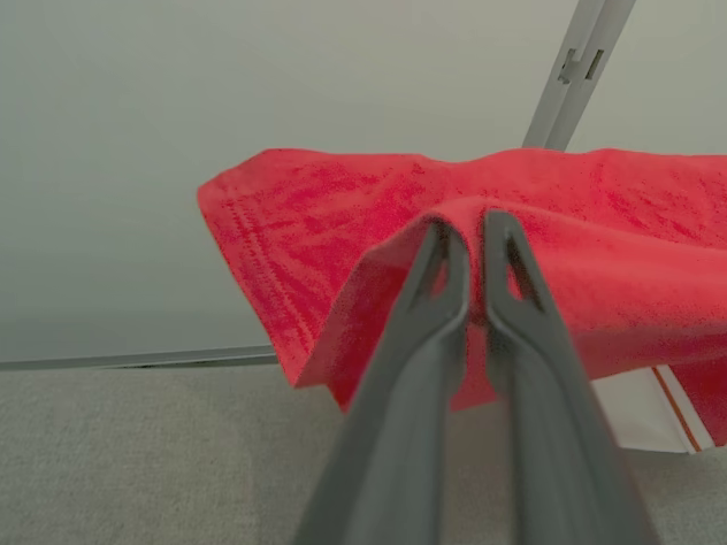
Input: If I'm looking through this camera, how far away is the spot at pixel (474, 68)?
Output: 0.482 metres or so.
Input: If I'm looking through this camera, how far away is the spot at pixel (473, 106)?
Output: 0.510 metres or so.
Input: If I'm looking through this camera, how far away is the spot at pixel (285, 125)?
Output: 0.492 metres or so.
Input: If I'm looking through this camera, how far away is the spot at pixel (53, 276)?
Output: 0.560 metres or so.
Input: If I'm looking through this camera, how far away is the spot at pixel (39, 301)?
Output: 0.578 metres or so.
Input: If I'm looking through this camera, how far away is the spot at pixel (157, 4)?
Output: 0.405 metres or so.
